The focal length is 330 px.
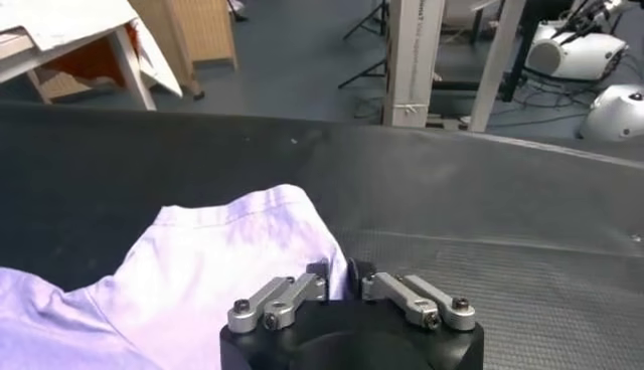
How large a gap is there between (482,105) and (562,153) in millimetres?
1015

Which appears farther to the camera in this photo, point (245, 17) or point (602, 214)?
point (245, 17)

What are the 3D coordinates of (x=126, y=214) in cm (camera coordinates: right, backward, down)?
(-16.5, -27.5, 2.0)

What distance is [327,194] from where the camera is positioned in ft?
0.929

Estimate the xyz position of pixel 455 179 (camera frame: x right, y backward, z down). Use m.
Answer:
(0.116, -0.291, -0.010)

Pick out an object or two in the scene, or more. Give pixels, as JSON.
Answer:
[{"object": "fabric", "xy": [337, 276]}]

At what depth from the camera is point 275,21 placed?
3.382 meters

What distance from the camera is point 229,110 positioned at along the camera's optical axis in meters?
2.048

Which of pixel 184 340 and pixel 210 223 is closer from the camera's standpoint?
pixel 184 340

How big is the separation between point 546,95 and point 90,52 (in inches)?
91.40

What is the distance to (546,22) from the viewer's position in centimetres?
225.5

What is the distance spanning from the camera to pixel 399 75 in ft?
3.314

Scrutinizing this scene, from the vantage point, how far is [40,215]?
0.910ft

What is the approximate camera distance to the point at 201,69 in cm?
253.4

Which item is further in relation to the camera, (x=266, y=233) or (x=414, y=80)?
(x=414, y=80)

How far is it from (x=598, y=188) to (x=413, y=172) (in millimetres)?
153

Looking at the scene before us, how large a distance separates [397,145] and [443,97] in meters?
1.937

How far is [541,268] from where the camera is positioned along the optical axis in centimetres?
22.2
